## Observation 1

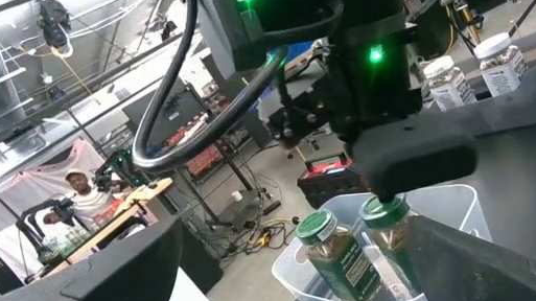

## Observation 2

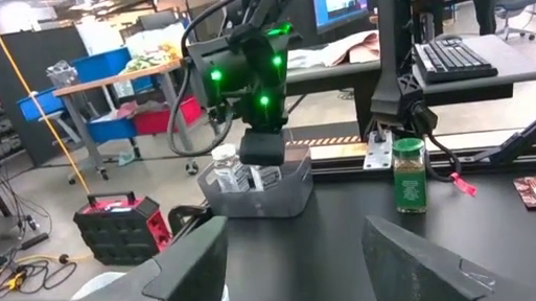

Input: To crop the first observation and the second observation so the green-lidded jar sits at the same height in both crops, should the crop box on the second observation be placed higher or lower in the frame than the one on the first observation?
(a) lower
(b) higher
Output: b
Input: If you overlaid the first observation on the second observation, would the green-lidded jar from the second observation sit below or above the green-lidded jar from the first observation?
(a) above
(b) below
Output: a
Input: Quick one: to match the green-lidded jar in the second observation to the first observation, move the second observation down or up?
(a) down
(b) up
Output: a
